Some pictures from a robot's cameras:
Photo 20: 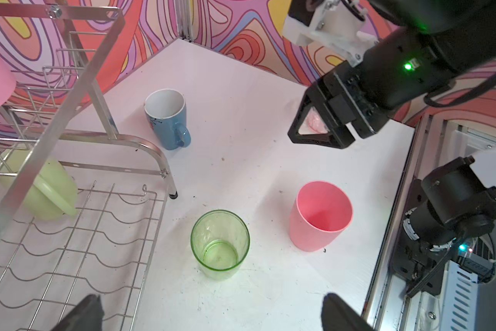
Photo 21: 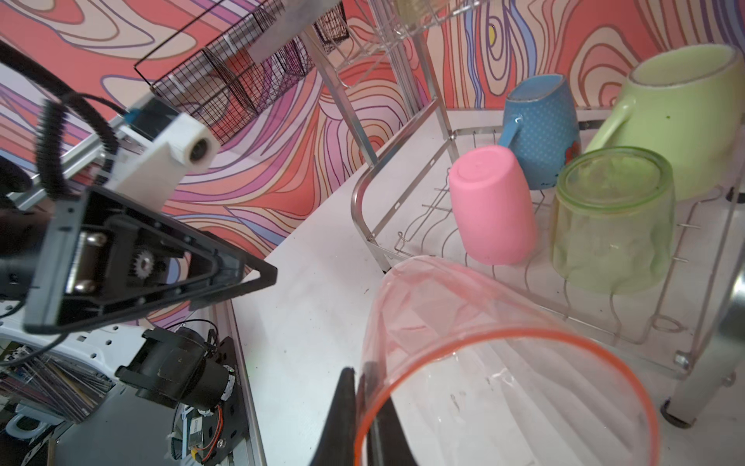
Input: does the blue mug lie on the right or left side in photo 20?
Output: Left.
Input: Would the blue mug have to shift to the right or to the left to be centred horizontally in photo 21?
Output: Left.
